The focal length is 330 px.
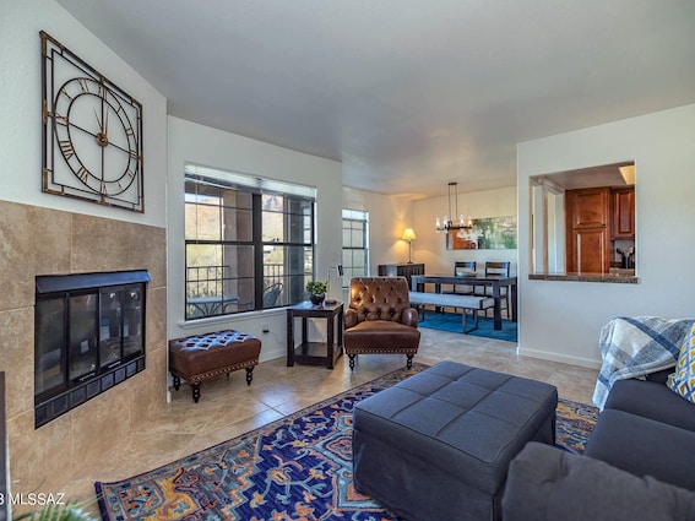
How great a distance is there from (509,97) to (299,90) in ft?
5.79

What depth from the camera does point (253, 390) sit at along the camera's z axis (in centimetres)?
304

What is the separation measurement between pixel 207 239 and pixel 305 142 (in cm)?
159

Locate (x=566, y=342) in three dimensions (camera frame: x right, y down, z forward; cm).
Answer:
(244, 91, 369)

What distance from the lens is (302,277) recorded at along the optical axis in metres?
4.54

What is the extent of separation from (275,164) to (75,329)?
108 inches

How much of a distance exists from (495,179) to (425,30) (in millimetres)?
4463

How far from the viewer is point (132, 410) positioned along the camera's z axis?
93.7 inches

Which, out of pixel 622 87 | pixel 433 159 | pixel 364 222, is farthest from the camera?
pixel 364 222

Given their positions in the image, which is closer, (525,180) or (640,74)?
(640,74)

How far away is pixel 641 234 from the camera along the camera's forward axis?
3255 mm

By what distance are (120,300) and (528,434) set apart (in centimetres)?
255

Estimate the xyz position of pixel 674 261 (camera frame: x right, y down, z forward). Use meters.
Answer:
(3.07, 0.01, 3.09)

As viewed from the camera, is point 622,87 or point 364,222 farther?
point 364,222

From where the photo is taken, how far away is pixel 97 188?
2116 mm

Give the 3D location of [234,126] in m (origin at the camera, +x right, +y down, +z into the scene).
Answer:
(-1.18, -1.40, 3.51)

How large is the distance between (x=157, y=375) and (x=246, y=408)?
2.52 ft

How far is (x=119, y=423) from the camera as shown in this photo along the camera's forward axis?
7.30 feet

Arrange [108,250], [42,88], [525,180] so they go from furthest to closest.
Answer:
[525,180]
[108,250]
[42,88]

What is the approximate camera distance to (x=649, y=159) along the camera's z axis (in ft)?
10.5

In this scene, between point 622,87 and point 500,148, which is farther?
point 500,148

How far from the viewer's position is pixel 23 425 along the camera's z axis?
159 centimetres

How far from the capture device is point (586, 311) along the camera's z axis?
3564 mm
